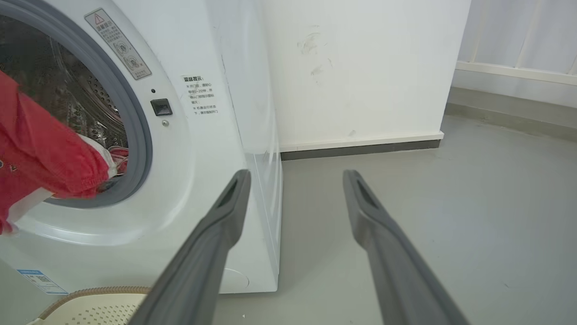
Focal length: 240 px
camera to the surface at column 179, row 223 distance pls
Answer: Around 41.0 cm
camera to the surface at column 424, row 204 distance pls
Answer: Around 74.4 cm
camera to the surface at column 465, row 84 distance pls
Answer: Around 133.5 cm
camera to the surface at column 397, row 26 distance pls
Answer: Around 74.9 cm
